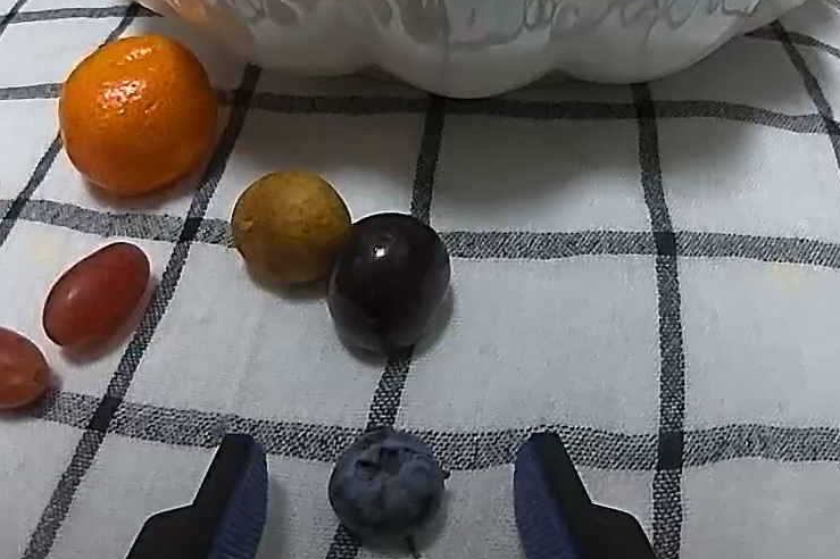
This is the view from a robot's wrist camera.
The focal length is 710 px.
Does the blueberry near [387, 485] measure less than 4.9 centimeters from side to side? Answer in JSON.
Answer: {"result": true}
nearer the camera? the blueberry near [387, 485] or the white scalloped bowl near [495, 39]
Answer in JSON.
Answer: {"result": "blueberry"}
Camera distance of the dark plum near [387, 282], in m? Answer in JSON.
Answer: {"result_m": 0.142}
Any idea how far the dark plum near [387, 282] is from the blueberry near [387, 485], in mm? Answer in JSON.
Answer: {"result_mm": 42}
